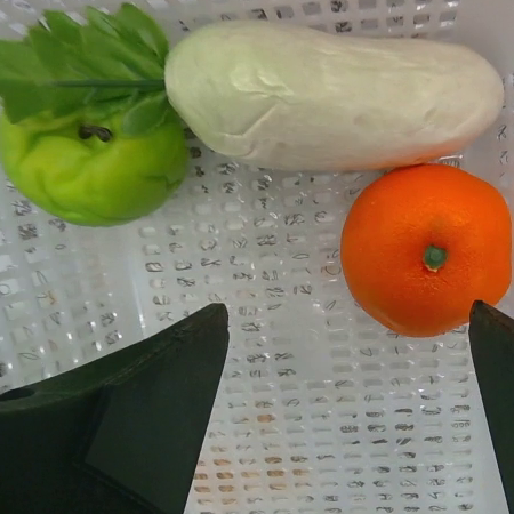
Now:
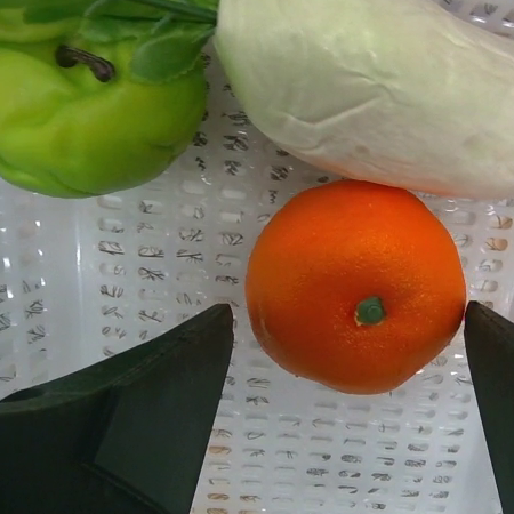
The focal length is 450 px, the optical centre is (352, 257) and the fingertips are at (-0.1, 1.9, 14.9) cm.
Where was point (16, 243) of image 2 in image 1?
[87, 272]
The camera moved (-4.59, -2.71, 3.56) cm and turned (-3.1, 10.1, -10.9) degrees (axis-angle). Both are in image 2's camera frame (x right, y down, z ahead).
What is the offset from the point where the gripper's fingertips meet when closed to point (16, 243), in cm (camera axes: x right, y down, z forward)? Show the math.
Same point in image 1: (87, 272)
Lens distortion: small
Without the rotation = (87, 272) rotated by (3.1, -10.1, 10.9) degrees = (-29, 183)
Shift in y = 183 − 243 = -60 px
Pixels from centre = 183 − 257 = -74 px
Depth = (focal length × move down − pixels from centre × move ahead) / shift = (450 × (-2.71) − (-74) × 3.56) / (-60) = (-1219.5 − (-263.44)) / (-60) = -956.06 / (-60) = 15.9 cm
Right of the camera = (x − centre x) × depth / focal length = (16 − 352) × 15.9 / 450 = -11.9 cm
Down from the camera = (y − centre y) × depth / focal length = (243 − 257) × 15.9 / 450 = -0.5 cm
Offset = (right, down, depth) − fingertips = (-11.9, -0.5, 15.9) − (-0.1, 1.9, 14.9) = (-11.8, -2.4, 1.0) cm
Is that point where the fingertips would close? no
